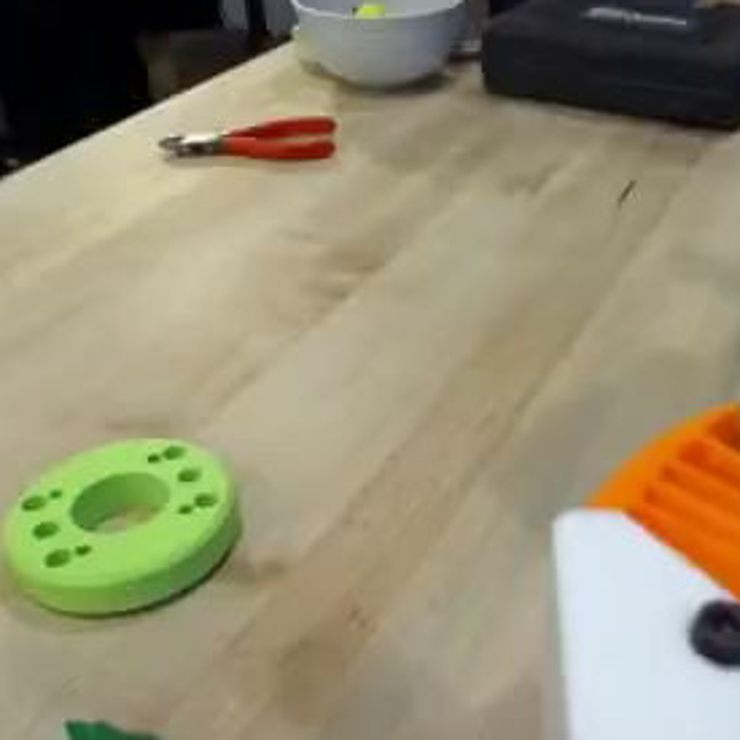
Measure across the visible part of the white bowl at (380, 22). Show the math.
Actual span ~ 14.6 cm
Opposite edges: (294, 29), (464, 29)
Span in the image = 464 - 294 = 170 px
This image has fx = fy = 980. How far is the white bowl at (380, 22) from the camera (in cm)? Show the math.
Distance from the camera = focal length * actual span / span in the image = 980 * 14.6 / 170 = 84.2 cm
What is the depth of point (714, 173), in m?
0.721
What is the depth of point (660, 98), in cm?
79.0
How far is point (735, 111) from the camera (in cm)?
77.4
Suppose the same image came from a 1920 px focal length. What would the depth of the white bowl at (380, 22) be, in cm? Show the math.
Distance from the camera = focal length * actual span / span in the image = 1920 * 14.6 / 170 = 164.9 cm
